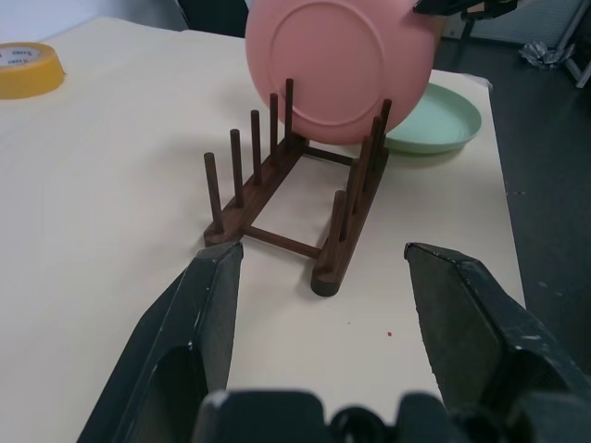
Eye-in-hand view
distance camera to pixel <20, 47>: 504 millimetres
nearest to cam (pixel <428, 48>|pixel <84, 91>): Pixel <428, 48>
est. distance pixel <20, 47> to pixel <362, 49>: 498 millimetres
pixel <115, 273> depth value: 272 millimetres
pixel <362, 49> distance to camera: 288 millimetres
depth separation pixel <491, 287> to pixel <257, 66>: 256 millimetres
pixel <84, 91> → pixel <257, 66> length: 300 millimetres
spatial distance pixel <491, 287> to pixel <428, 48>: 271 millimetres
